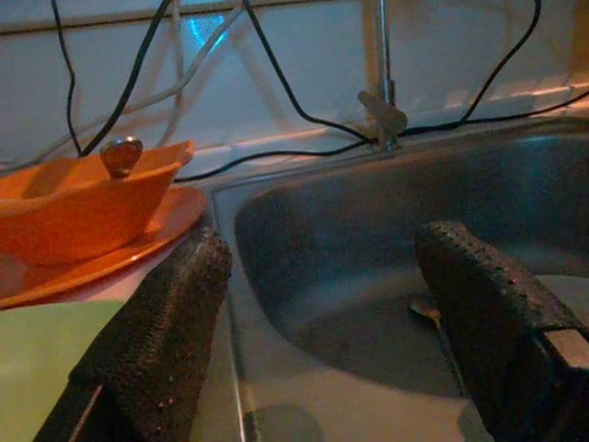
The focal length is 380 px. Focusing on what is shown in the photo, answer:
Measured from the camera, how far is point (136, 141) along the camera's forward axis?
210 millimetres

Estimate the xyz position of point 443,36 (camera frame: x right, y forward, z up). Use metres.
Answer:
(0.208, 0.528, 0.265)

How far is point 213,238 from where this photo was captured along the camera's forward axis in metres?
0.106

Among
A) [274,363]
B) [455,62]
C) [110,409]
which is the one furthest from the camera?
[455,62]

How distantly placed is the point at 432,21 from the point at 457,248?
0.536 meters

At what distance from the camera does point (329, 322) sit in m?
0.439

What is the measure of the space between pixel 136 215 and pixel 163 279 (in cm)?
22.0

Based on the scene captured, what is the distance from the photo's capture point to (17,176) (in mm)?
335

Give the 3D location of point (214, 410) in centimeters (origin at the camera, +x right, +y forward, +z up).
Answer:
(-2.9, 12.8, -6.5)

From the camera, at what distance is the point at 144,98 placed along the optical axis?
1.455 ft

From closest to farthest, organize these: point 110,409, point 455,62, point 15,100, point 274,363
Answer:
point 110,409
point 274,363
point 15,100
point 455,62

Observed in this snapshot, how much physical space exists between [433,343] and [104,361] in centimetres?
38.7

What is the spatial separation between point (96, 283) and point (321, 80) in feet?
1.235

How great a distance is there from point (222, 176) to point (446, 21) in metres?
0.383

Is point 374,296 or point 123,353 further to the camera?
point 374,296

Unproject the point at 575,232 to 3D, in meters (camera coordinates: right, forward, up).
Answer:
(0.355, 0.471, -0.014)

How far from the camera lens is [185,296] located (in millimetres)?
76

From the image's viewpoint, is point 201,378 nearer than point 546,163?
Yes

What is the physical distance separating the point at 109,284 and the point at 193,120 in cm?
29.7

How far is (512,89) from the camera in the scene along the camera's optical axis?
594 millimetres

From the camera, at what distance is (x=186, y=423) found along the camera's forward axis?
0.237 ft

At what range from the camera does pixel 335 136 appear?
1.709 ft

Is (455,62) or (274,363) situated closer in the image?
(274,363)
